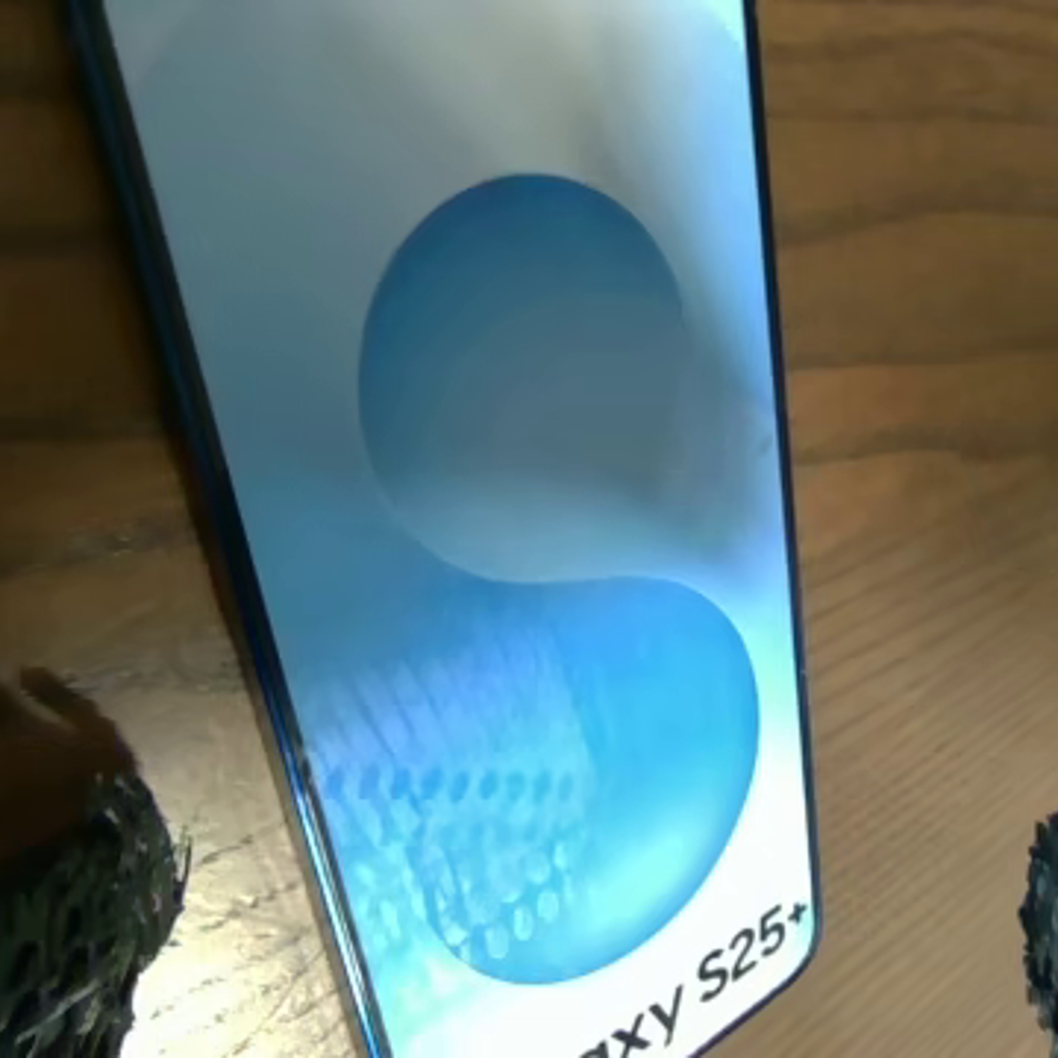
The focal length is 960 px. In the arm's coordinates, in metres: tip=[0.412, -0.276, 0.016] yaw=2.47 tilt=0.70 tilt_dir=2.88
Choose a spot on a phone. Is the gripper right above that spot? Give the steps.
Phone: at (445, 180)
Spot straight below the gripper: (496, 803)
Offset right in the picture ≈ -0.007 m
Offset up in the picture ≈ 0.066 m
Picture right, in the arm's axes = (cos(yaw), sin(yaw)) = (cos(2.47), sin(2.47)) = (-0.783, 0.622)
Picture up, in the arm's axes = (-sin(yaw), cos(yaw)) = (-0.622, -0.783)
Move = offset right × picture right + offset up × picture up = -0.007 × (-0.783, 0.622) + 0.066 × (-0.622, -0.783) = (-0.036, -0.056) m
Target = tip + move = (0.412, -0.276) + (-0.036, -0.056) = (0.376, -0.332) m
Length of the move = √((-0.036)² + (-0.056)²) = 0.067 m
Lined up (within 0.02 m)? 0.067 ≥ 0.02, so no
